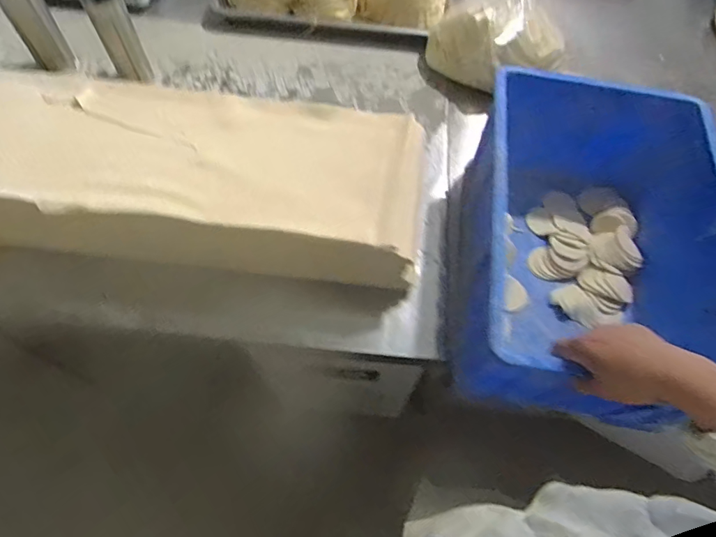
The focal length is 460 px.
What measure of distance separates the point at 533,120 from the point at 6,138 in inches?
36.38

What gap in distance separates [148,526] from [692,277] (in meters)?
1.566

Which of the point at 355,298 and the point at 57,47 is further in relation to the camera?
the point at 57,47

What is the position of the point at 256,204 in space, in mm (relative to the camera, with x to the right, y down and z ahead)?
(-162, -103, 749)

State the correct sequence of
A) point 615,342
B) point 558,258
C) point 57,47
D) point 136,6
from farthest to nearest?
point 136,6 → point 57,47 → point 558,258 → point 615,342

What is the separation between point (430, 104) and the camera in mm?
1011

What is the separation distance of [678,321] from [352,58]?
0.878 m

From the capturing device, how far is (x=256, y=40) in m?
1.119

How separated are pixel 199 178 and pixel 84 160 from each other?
0.182 m

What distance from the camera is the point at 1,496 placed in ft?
4.500

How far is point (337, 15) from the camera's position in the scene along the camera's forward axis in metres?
1.131

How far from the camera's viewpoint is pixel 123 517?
4.666ft

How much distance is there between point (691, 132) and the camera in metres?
0.724

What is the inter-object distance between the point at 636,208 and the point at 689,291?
193mm

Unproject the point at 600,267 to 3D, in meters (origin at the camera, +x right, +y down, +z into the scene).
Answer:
(0.437, -0.002, 0.813)

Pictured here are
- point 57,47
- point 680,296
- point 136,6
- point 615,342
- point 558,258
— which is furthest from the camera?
point 136,6

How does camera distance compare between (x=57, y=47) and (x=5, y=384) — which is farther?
(x=5, y=384)

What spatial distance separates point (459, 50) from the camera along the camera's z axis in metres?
1.009

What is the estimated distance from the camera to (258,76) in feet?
3.484

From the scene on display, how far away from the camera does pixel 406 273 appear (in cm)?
74.6

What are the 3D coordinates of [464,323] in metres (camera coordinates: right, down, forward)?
(0.187, 0.096, 0.797)

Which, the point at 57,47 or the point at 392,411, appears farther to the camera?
the point at 392,411

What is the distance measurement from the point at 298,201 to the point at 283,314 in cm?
22.0
